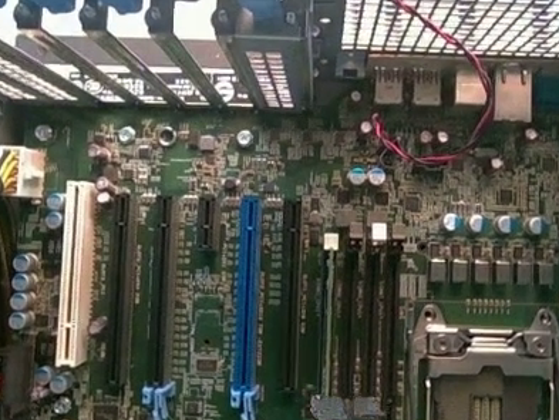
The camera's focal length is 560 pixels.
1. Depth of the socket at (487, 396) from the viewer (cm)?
Estimated at 26.2 cm.
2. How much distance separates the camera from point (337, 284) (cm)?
Roughly 27.1 cm.
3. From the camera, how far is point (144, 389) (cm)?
Close to 26.4 cm.
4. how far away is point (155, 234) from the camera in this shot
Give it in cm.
About 27.8 cm.
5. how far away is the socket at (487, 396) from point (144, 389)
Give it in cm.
Around 16.1 cm, point to point.
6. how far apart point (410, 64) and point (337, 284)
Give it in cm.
Close to 10.8 cm.
